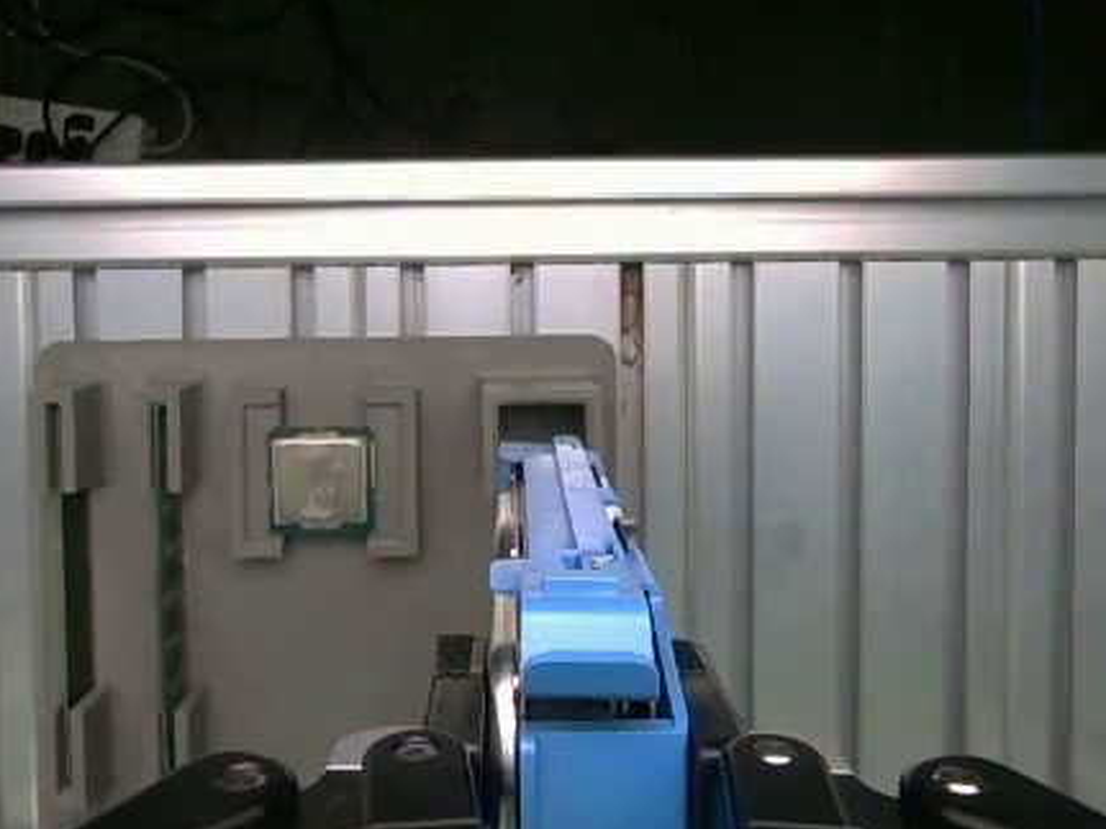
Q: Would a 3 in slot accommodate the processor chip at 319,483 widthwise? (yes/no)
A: Yes
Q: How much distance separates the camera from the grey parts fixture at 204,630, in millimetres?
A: 364 mm
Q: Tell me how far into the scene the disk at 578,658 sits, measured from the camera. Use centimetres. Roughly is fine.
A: 13 cm
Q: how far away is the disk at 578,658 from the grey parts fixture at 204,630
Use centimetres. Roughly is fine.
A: 27 cm
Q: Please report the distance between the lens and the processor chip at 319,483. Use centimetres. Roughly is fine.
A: 35 cm
